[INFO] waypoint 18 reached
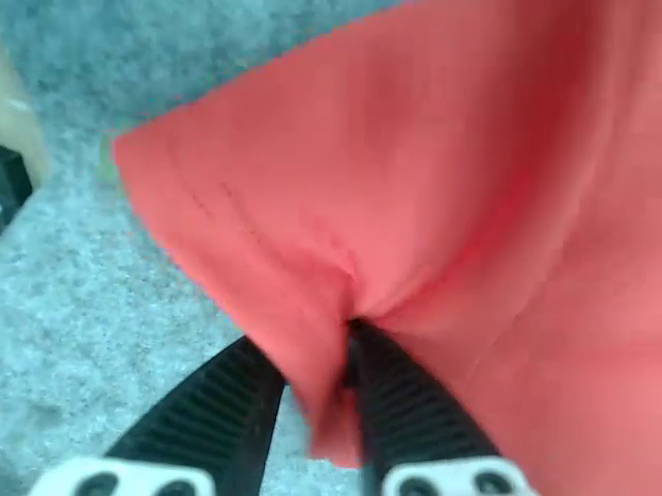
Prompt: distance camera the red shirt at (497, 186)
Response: 10.1 centimetres

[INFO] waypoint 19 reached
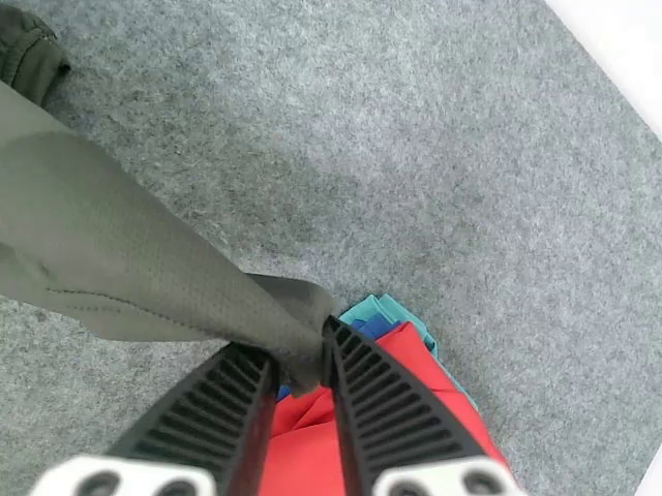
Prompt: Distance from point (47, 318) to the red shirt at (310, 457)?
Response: 15.9 centimetres

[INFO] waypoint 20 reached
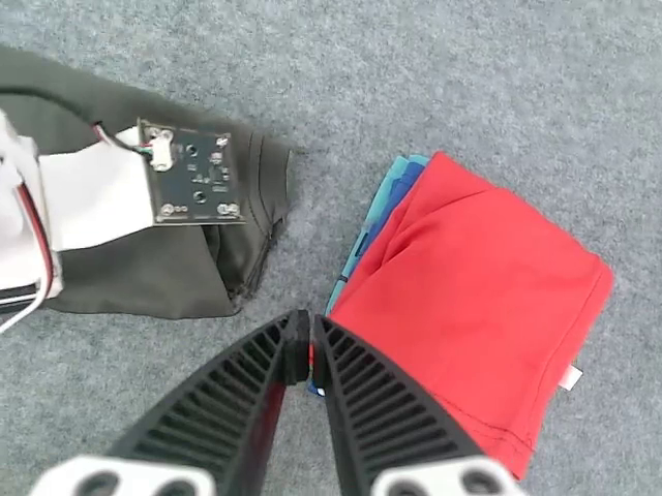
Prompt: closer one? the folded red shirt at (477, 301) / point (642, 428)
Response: the folded red shirt at (477, 301)

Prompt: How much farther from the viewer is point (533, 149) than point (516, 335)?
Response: 10.8 centimetres

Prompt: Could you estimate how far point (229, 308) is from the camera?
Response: 30.5 centimetres

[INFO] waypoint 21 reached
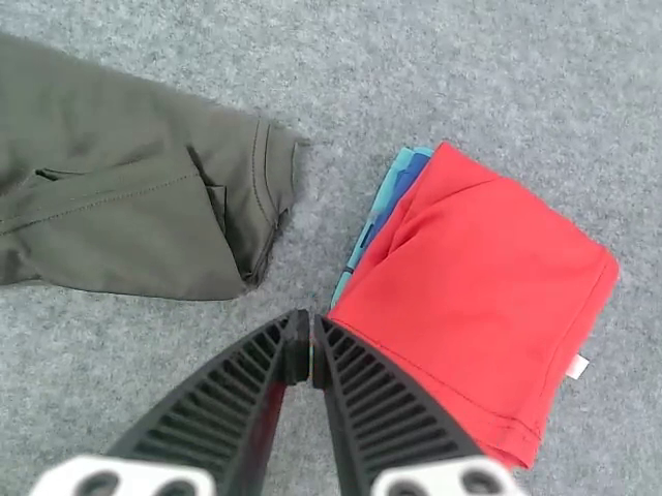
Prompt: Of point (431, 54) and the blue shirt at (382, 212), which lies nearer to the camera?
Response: the blue shirt at (382, 212)

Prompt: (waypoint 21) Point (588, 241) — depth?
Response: 30.5 centimetres

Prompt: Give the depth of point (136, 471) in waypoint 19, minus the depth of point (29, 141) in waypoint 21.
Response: -20.7 centimetres

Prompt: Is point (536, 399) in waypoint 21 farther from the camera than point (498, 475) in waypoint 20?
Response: yes

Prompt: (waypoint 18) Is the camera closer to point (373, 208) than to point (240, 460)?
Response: no

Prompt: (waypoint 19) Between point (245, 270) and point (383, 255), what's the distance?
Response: 9.3 centimetres

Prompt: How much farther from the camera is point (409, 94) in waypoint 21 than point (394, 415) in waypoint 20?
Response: 27.5 centimetres

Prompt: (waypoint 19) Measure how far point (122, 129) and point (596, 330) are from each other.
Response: 38.6 centimetres

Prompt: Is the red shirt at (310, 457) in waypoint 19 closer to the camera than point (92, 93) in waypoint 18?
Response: no

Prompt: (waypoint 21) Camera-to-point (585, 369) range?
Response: 38.9 centimetres

